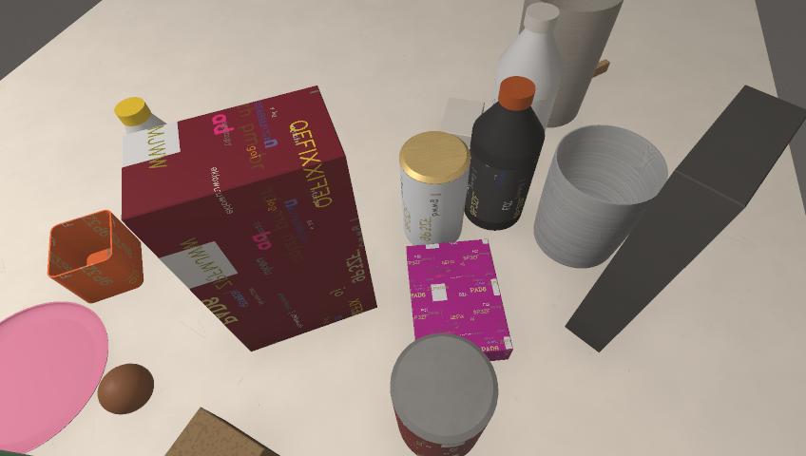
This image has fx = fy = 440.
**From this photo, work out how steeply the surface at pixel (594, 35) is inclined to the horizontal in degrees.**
89

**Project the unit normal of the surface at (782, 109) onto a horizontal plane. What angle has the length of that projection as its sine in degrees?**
0

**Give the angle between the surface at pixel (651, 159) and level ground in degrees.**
90

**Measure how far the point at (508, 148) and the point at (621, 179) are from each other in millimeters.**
144

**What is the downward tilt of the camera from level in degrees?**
56

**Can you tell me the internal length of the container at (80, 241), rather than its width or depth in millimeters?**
64

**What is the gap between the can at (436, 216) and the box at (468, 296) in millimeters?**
6

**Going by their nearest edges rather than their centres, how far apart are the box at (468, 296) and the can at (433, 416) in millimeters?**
7

